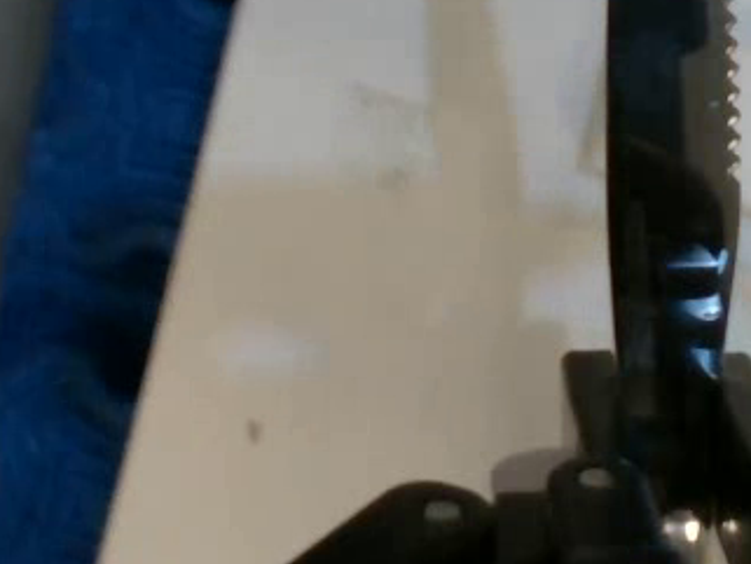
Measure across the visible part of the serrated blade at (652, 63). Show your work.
Physical size ≈ 1.5 cm
Edges: (608, 65), (732, 61)
Size in pixels = √((732 - 608)² + (65 - 61)²) = 124 px
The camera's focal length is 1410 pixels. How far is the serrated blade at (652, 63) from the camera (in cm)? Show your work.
Distance from the camera = focal length · physical size / size in pixels = 1410 · 1.5 / 124 = 17.1 cm
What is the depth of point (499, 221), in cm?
29.5
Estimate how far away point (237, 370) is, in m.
0.30
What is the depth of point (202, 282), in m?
0.31
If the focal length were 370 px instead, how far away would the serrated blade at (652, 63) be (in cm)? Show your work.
Distance from the camera = focal length · physical size / size in pixels = 370 · 1.5 / 124 = 4.5 cm
